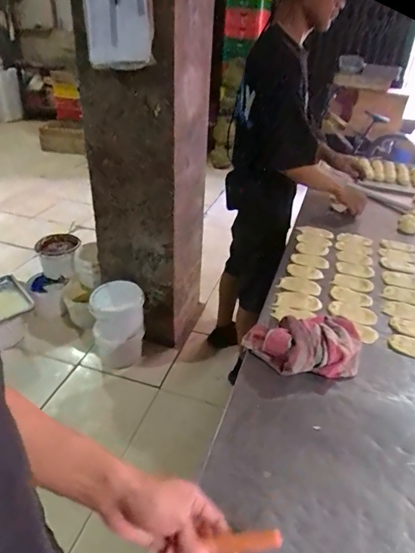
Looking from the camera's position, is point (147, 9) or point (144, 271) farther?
point (144, 271)

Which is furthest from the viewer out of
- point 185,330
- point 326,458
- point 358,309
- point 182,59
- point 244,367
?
point 185,330

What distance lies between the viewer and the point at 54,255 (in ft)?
7.135

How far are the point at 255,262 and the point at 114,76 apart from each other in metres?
0.930

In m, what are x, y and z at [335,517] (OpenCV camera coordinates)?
(0.164, 0.309, 0.513)

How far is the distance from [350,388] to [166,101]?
118.0 centimetres

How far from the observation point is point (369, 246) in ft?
3.668

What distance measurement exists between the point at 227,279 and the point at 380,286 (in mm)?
961

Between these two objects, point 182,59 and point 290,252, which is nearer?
point 290,252

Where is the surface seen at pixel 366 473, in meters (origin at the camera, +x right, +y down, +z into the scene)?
(0.226, 0.278, 0.561)

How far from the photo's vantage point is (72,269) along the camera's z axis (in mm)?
2149

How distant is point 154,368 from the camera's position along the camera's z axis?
1847 millimetres

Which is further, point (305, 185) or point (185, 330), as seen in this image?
point (185, 330)

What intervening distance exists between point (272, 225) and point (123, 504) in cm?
124.6

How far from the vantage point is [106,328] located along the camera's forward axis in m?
1.679

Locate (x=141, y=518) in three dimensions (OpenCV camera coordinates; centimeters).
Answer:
(-6.4, 23.7, 40.0)

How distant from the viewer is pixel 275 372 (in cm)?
70.9

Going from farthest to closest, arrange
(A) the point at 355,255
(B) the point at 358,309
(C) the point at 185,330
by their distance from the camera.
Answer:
(C) the point at 185,330 → (A) the point at 355,255 → (B) the point at 358,309

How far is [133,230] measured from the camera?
169.0 centimetres

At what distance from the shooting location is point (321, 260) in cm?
101.7

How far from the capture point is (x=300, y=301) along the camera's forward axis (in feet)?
2.912

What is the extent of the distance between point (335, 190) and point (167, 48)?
29.13 inches

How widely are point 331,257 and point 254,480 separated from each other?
0.689 m
